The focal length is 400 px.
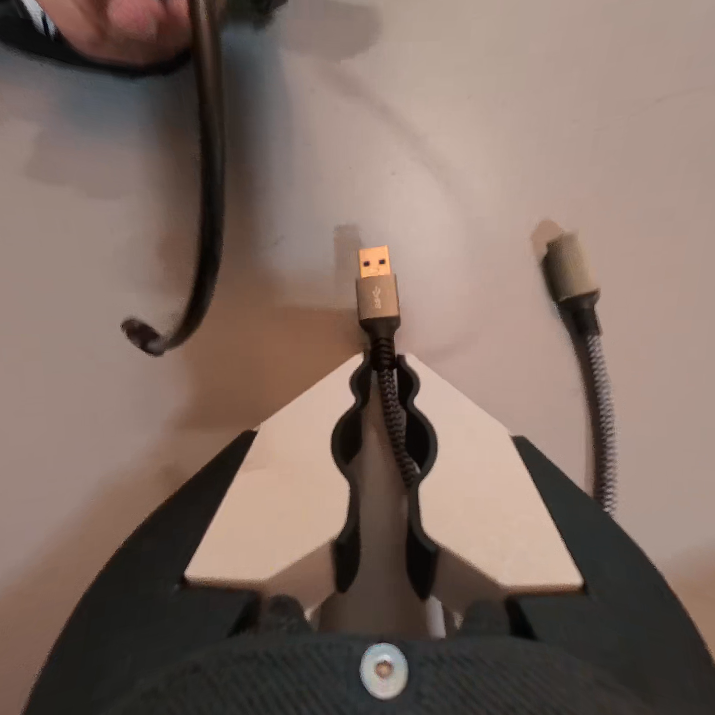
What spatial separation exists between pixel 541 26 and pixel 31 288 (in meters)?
0.29

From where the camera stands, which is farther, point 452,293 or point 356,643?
point 452,293

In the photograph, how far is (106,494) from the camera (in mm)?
162

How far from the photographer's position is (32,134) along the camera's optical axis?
234 mm

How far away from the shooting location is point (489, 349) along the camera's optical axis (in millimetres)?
169

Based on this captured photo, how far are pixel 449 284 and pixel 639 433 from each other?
3.90 inches

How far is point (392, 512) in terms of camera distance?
14.9cm

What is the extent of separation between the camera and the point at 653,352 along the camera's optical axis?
0.529ft

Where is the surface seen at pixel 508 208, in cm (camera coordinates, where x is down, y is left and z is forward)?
(-7.0, -7.3, 19.3)

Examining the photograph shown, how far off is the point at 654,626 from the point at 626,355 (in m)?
0.14

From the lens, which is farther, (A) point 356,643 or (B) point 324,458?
(B) point 324,458

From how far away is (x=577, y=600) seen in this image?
0.06 meters

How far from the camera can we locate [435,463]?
8.3cm

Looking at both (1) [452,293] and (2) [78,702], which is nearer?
(2) [78,702]

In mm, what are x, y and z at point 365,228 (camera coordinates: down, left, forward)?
(-60, -6, 196)

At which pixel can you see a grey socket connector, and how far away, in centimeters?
[570,274], 17.0 centimeters

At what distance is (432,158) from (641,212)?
0.335 feet

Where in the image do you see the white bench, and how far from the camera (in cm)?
(583,91), 21.4 cm

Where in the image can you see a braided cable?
(389, 409)

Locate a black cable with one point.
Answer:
(212, 159)

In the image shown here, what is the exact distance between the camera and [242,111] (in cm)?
22.8
